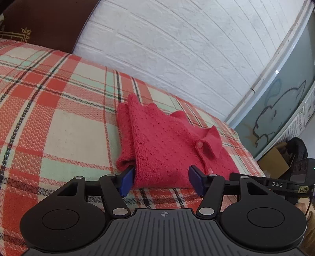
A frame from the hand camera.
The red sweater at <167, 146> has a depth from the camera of 20.3 centimeters.
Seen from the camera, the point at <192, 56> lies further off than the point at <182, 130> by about 23.5 centimeters.
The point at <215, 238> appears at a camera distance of 4.2 centimeters.
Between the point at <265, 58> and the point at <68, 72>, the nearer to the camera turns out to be the point at <68, 72>.
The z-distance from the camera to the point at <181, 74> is 53.0 centimeters.
